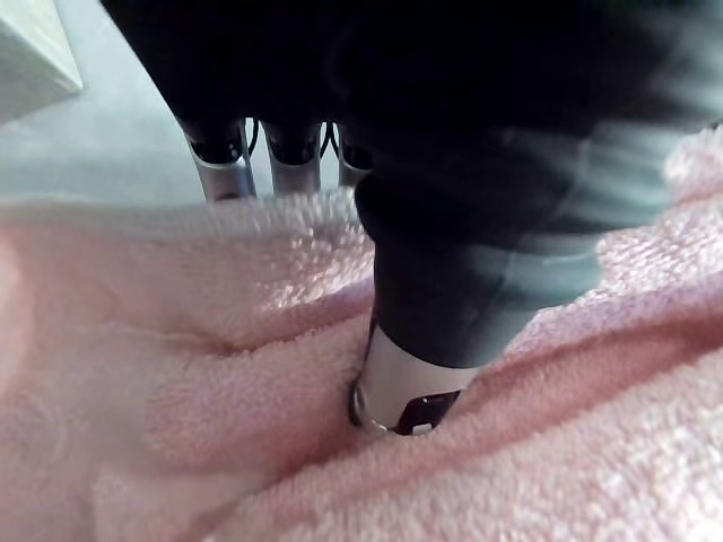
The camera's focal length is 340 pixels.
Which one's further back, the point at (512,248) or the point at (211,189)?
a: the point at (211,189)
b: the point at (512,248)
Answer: a
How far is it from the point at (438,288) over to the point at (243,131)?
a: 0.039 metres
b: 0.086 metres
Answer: b
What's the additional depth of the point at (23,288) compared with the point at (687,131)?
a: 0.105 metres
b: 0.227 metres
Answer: a
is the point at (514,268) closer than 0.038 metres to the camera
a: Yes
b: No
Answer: b
